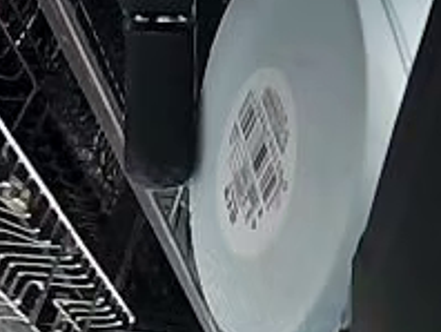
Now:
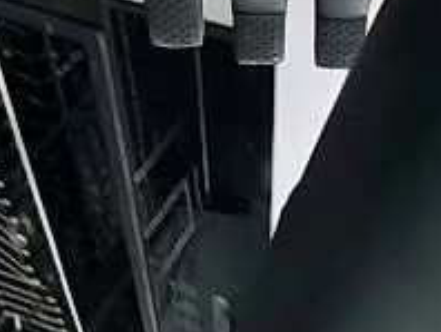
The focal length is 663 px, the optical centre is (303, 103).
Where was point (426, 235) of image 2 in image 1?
on the gripper
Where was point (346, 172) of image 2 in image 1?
on the gripper
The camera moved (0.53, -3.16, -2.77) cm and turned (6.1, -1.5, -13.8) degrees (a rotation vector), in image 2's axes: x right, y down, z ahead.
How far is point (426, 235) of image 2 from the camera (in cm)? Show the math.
Match in image 1: it moves with the camera, so can't triangulate
Depth by eye ≈ 5.7 cm
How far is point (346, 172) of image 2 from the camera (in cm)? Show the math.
Match in image 1: it moves with the camera, so can't triangulate
Depth by eye ≈ 6.2 cm
